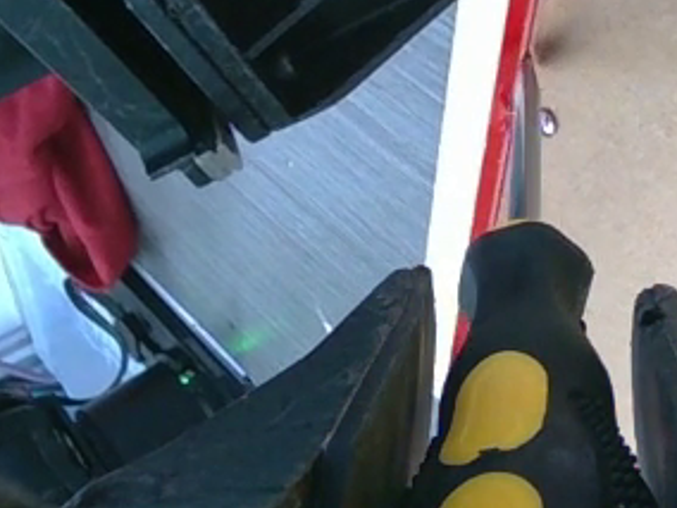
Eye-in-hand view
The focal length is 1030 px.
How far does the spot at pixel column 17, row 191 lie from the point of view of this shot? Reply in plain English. The spot at pixel column 17, row 191 has a depth from the camera of 0.586 meters.
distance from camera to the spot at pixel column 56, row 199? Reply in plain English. From the lens, the spot at pixel column 56, row 199 is about 0.587 meters away.
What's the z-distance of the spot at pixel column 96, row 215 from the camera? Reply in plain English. The spot at pixel column 96, row 215 has a depth from the camera of 0.574 meters.
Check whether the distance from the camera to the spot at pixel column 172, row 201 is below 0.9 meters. yes
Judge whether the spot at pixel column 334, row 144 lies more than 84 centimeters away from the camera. no
